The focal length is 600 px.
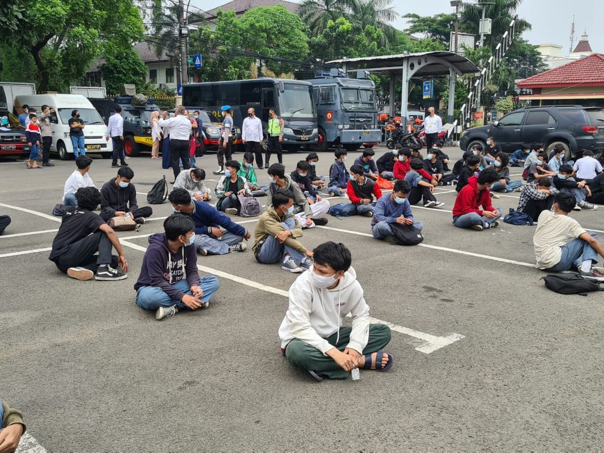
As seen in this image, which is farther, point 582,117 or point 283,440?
point 582,117

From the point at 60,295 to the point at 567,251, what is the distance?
5.76 meters

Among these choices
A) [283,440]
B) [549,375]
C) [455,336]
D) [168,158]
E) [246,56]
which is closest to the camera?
[283,440]

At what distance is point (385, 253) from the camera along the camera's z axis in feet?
27.7

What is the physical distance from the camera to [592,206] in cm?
1236

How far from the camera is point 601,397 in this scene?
13.5ft

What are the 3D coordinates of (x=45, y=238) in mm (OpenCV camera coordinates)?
(-3948, 187, 9108)

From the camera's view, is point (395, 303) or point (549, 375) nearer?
point (549, 375)

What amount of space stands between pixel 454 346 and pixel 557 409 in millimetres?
1167

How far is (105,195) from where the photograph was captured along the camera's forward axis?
31.1 feet

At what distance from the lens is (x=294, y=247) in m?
7.36

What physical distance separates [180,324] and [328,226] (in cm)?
519

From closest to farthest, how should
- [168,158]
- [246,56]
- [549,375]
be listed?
[549,375] < [168,158] < [246,56]

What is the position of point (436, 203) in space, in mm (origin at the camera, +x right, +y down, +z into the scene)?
(2783, -488, 12429)

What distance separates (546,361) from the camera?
185 inches

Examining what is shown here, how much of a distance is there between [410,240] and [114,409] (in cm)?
577

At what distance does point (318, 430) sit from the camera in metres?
3.64

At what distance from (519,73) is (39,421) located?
72240mm

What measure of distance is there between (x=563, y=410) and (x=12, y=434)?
10.8 feet

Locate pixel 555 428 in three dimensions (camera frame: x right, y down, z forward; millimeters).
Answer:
(1551, 1241, 3686)

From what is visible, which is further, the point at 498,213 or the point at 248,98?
the point at 248,98

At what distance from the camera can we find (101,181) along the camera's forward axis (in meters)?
15.6

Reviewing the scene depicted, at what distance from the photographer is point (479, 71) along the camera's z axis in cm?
2968
